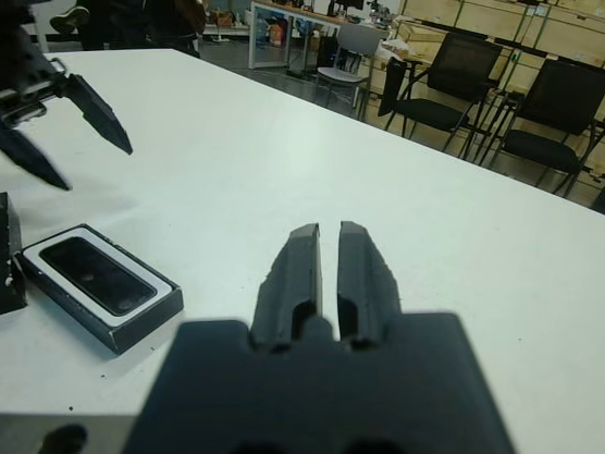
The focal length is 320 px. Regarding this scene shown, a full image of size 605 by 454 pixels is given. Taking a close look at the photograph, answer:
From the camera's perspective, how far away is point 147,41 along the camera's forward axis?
2103 mm

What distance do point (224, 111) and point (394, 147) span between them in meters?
0.307

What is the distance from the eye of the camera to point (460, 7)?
258.1cm

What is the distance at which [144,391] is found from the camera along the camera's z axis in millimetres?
186

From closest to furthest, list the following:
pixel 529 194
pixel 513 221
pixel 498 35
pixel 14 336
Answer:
pixel 14 336
pixel 513 221
pixel 529 194
pixel 498 35

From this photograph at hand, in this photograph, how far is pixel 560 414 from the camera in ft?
0.662

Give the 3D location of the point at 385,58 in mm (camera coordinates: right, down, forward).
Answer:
(687, -1386, 2682)

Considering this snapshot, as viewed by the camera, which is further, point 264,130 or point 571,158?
point 571,158

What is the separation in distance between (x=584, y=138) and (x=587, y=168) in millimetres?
245

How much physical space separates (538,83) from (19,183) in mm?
2959

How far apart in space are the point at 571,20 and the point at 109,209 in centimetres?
312.9

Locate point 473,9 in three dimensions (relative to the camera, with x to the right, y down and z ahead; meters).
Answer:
(1.357, -1.726, 2.527)

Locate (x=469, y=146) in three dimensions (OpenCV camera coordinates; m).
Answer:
(1.347, -0.651, 2.544)

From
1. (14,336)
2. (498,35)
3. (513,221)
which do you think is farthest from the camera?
(498,35)

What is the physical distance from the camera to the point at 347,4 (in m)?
3.661

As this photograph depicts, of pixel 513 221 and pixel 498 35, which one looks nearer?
pixel 513 221

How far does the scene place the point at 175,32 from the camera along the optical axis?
2249 mm

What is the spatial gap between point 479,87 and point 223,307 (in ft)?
9.206

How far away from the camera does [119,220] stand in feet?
1.017

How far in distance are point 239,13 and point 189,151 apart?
5.011 m

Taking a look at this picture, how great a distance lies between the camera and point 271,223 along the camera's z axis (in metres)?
0.337

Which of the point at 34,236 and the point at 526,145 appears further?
the point at 526,145

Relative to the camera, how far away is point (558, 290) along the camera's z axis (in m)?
0.310
